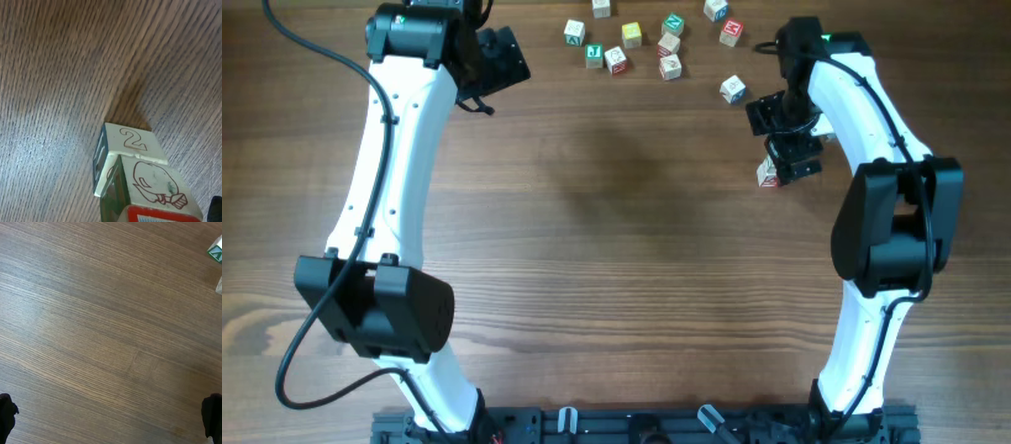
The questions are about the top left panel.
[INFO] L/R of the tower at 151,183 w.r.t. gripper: right
